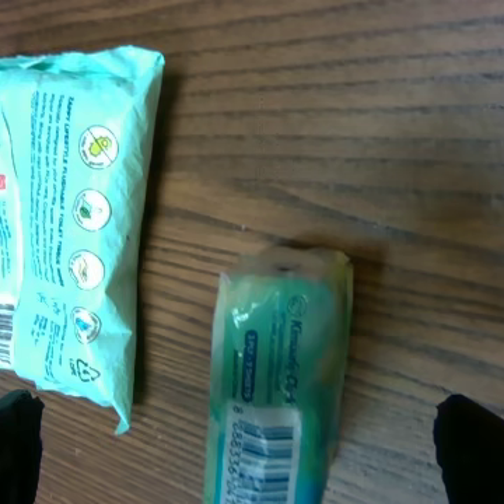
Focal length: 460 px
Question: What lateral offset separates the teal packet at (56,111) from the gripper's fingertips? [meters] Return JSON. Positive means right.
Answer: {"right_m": -0.060}

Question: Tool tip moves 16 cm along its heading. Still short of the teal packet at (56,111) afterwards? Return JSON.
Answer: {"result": false}

